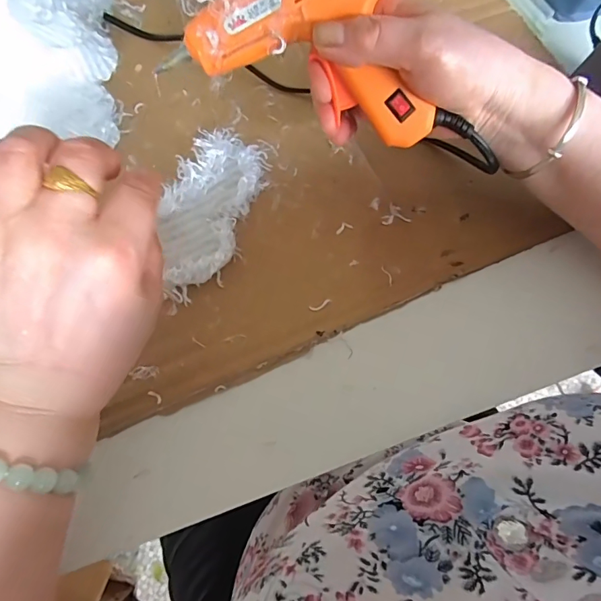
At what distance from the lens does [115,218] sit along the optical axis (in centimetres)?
19.1

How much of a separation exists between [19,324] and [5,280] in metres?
0.019

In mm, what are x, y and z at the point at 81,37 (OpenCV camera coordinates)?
(-146, -175, 298)

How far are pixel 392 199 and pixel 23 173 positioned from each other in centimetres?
22.7

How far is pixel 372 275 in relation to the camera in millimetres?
299

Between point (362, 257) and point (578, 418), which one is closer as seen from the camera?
point (578, 418)

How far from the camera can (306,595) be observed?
16.7 centimetres

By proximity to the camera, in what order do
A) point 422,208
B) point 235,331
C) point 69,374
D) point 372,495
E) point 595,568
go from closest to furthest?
1. point 595,568
2. point 69,374
3. point 372,495
4. point 235,331
5. point 422,208

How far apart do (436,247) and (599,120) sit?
0.372 feet

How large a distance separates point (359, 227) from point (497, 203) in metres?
0.104

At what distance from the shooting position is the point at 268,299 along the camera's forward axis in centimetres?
28.9

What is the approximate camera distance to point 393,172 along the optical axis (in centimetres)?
32.7

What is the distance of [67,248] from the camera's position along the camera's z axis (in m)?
0.180

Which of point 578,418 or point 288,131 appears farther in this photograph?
point 288,131

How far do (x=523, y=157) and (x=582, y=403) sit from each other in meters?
0.146

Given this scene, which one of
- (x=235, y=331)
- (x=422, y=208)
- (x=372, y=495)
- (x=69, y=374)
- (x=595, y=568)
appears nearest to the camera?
(x=595, y=568)

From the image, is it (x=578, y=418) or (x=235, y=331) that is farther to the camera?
(x=235, y=331)

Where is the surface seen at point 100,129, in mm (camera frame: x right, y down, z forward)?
(-143, -122, 321)

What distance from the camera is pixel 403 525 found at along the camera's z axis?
19.4cm

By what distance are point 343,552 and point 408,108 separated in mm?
224

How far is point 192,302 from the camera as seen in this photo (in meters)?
0.285

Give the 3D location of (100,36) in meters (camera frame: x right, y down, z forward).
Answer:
(-0.140, -0.184, 0.313)

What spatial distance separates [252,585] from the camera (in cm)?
18.2
